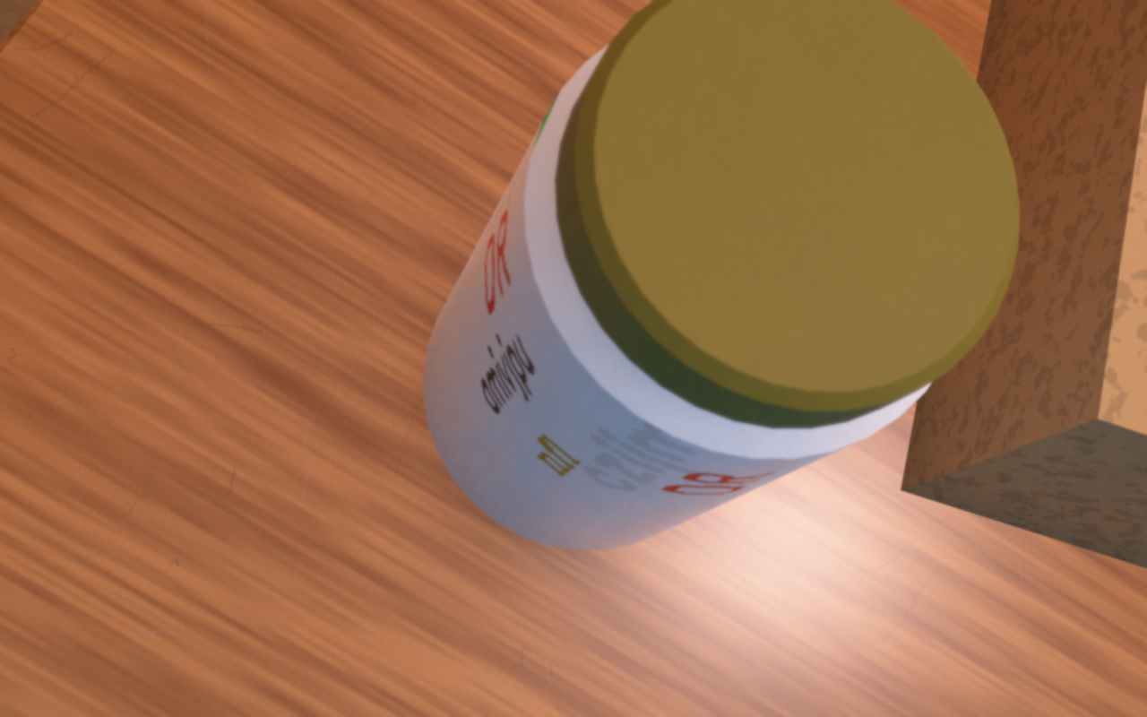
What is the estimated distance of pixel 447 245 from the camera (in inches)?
12.02

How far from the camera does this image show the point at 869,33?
0.630 ft

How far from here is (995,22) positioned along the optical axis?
0.347 metres

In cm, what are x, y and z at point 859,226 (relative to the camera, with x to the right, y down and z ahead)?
(3.6, -1.7, 18.5)

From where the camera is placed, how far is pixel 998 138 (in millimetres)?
193

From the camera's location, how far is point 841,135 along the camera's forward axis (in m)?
0.187

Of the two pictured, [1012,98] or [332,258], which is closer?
[332,258]

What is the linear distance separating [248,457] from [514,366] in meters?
0.089

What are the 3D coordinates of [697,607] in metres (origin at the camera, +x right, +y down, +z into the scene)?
(0.026, 0.051, 0.298)

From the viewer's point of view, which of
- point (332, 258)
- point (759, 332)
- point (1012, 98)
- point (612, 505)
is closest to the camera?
point (759, 332)

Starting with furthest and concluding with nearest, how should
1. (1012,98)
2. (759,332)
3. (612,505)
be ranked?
1. (1012,98)
2. (612,505)
3. (759,332)

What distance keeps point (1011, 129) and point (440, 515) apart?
0.150m

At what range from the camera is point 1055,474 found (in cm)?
27.9

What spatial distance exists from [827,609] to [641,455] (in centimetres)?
11.5

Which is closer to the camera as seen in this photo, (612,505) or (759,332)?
(759,332)

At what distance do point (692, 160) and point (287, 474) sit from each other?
0.135 meters

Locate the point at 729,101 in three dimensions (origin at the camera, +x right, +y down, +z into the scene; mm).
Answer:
(20, -33, 185)

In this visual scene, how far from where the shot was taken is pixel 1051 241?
0.282 meters

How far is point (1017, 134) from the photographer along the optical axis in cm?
31.4

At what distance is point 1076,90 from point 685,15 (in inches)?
5.42

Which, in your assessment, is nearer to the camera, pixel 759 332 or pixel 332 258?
pixel 759 332

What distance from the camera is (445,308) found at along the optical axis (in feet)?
0.899
